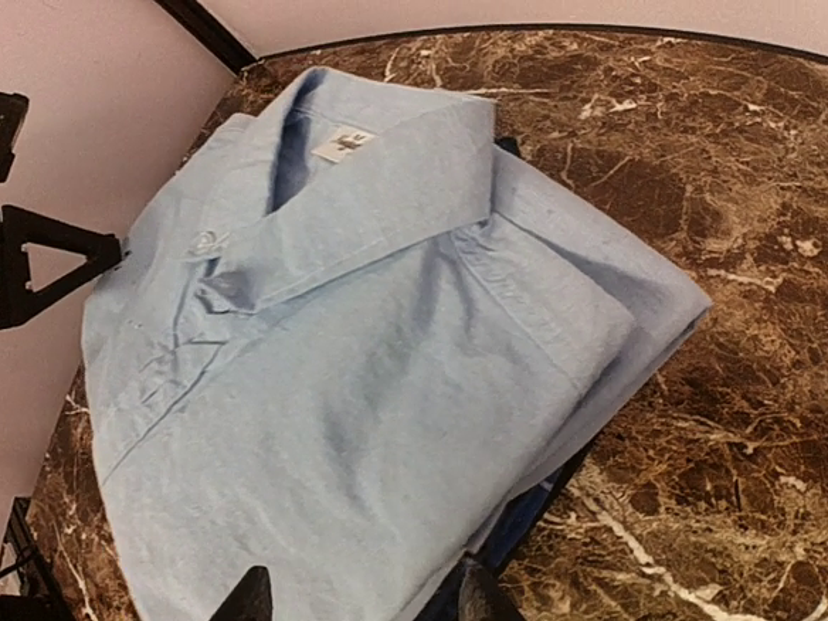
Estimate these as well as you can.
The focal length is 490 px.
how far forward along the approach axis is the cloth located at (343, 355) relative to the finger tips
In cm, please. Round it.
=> 9 cm
